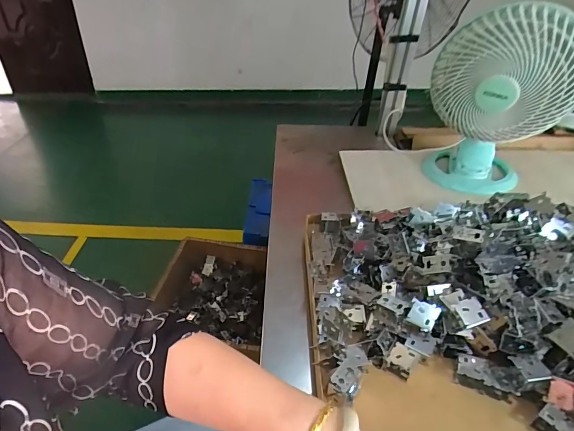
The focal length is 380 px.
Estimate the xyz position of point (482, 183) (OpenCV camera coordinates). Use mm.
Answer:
(415, -61, 906)

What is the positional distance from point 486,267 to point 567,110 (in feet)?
1.337

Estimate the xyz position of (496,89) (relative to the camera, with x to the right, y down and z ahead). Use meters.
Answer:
(0.354, -0.210, 0.740)

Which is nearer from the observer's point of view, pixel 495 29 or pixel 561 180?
pixel 495 29

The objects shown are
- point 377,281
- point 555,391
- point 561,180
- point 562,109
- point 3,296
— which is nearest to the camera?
point 3,296

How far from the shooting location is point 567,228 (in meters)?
0.574

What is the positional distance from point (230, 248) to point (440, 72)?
0.823 metres

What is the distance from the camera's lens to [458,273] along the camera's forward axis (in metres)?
0.530

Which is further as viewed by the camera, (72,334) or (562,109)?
(562,109)

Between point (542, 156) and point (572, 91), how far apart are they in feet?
1.410

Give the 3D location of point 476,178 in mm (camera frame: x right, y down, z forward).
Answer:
(404, -74, 909)

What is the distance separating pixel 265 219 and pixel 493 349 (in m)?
1.167

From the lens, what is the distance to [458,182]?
2.951ft

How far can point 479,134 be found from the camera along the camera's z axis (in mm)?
838

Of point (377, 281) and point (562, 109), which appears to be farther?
point (562, 109)

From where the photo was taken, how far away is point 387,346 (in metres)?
0.471

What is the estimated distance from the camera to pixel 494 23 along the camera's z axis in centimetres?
75.7

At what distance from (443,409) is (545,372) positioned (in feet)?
0.374

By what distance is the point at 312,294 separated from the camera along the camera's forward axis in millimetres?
559

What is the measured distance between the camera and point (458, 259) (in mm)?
528

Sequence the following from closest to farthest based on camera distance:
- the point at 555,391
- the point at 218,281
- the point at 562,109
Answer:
the point at 555,391, the point at 562,109, the point at 218,281

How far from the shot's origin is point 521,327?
46.7 centimetres

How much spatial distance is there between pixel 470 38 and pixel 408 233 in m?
0.430
